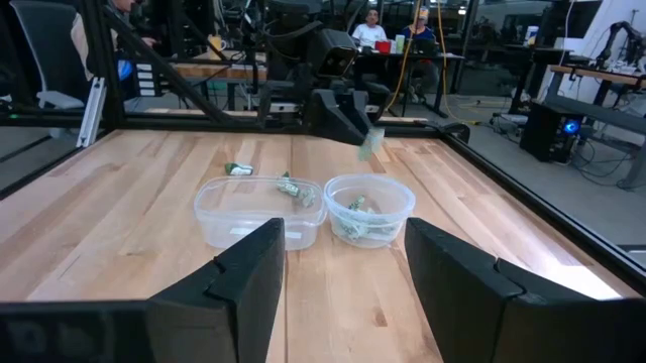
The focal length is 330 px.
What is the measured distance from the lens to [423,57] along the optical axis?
11.411 ft

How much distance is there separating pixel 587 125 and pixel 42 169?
3.681 m

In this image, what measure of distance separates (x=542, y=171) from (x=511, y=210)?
265.5 cm

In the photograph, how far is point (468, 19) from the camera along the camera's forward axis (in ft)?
12.169

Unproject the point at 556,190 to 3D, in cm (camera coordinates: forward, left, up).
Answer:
(236.0, -170.8, -6.8)

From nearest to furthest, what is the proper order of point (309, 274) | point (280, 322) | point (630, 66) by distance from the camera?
point (280, 322) → point (309, 274) → point (630, 66)

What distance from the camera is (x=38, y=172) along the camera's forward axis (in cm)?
48.4

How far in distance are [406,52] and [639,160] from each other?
2.111 metres

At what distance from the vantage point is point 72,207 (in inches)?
16.16

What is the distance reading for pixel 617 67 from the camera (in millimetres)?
2669

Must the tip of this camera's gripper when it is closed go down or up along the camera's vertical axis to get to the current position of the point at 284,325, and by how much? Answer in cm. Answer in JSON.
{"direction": "down", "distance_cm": 10.2}

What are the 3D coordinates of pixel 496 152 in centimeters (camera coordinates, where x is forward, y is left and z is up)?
(294.1, -157.6, 25.1)

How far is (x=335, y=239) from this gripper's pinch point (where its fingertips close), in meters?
0.277

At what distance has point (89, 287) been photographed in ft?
0.974

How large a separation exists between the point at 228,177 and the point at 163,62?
1.041 feet

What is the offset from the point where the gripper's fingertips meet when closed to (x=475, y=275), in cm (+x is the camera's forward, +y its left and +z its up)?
(-4.0, -2.2, -0.1)

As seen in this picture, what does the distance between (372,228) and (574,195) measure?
2.630 meters

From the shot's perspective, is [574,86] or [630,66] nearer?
[630,66]

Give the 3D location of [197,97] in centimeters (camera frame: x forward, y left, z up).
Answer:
(67.1, 25.1, 17.0)

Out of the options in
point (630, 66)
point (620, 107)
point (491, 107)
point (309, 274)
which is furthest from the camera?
point (491, 107)

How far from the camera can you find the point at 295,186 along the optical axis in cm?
47.8

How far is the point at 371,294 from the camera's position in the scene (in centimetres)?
30.9

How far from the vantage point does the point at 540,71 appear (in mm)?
3404

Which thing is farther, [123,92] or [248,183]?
[123,92]

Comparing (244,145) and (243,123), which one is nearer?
(244,145)

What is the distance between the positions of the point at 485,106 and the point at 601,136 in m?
1.351

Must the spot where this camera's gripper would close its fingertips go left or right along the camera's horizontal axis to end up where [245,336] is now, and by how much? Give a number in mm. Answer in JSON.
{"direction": "left", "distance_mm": 26}
